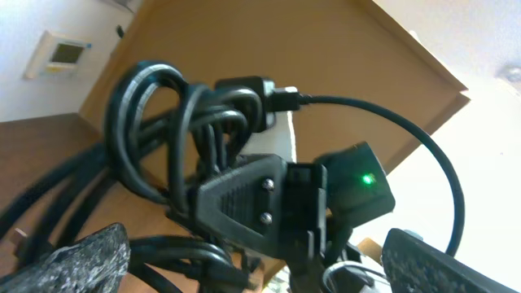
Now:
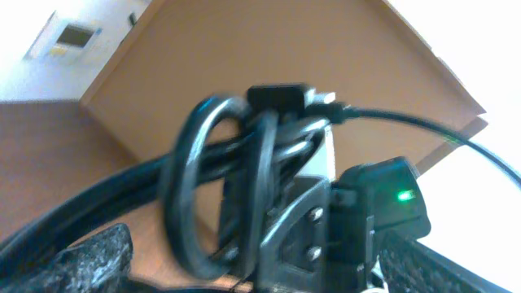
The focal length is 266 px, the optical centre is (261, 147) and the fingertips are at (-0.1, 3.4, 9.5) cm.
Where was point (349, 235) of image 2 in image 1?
[303, 206]
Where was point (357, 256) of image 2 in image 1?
[310, 223]
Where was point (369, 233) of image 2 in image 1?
[322, 203]
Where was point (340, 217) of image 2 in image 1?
[295, 191]
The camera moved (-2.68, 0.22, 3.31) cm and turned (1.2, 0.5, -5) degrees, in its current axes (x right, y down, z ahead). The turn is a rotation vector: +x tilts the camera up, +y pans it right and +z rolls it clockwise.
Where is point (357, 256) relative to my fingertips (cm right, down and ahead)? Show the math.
Same point in image 1: (310, 223)
Lens distortion: small
Without the rotation = (310, 223) rotated by (-1.2, -0.5, 5) degrees = (301, 233)
Disparity in x = 301 − 357 = -56 px
Pixels from centre = 301 − 261 = 40 px
Depth = (focal length × move right − pixels from centre × move ahead) / disparity = (266 × (-2.68) − 40 × 3.31) / (-56) = (-712.88 − 132.4) / (-56) = -845.28 / (-56) = 15.1 cm
Right of the camera ≈ 5.6 cm
Down from the camera ≈ 6.3 cm
From the fingertips = (right, down, depth) − fingertips = (5.6, 6.3, 15.1) − (-0.1, 3.4, 9.5) = (5.7, 2.9, 5.6) cm
Would the fingertips close on that exact spot? no
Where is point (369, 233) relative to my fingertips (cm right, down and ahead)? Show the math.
Same point in image 1: (322, 203)
Lens distortion: small
Without the rotation = (322, 203) rotated by (-1.2, -0.5, 5) degrees = (314, 214)
Disparity in x = 314 − 369 = -55 px
Pixels from centre = 314 − 261 = 53 px
Depth = (focal length × move right − pixels from centre × move ahead) / disparity = (266 × (-2.68) − 53 × 3.31) / (-55) = (-712.88 − 175.43) / (-55) = -888.31 / (-55) = 16.2 cm
Right of the camera ≈ 6.7 cm
Down from the camera ≈ 5.3 cm
From the fingertips = (right, down, depth) − fingertips = (6.7, 5.3, 16.2) − (-0.1, 3.4, 9.5) = (6.8, 1.9, 6.7) cm
Would the fingertips close on that exact spot? no
